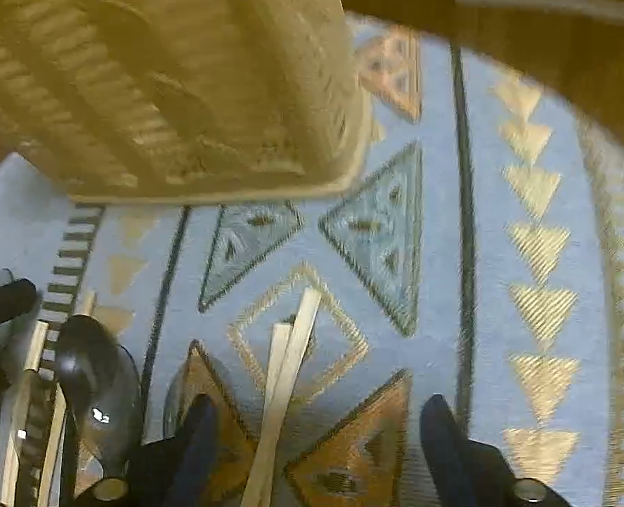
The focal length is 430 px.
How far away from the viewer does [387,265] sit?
172mm

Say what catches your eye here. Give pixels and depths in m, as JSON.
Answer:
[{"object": "black spoon", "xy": [91, 372], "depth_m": 0.171}]

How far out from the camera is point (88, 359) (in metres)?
0.17

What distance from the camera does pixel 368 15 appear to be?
0.849 feet

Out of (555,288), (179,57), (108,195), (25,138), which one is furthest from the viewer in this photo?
(108,195)

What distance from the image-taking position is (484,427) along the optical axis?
5.36 inches

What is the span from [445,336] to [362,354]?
0.106 feet

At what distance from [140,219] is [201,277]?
0.188ft

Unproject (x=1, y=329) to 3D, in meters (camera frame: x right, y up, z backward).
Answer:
(-0.197, -0.042, -0.220)

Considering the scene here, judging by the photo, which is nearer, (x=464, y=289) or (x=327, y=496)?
(x=327, y=496)

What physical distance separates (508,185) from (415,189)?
0.04 metres

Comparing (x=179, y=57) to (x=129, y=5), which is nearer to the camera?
(x=129, y=5)

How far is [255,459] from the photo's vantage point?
5.94 inches

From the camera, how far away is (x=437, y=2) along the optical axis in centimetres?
23.8

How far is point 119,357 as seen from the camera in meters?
0.18

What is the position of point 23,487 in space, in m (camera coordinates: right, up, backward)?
(-0.157, -0.119, -0.168)

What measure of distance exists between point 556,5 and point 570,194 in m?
0.15

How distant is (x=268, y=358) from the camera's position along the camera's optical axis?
0.17 m
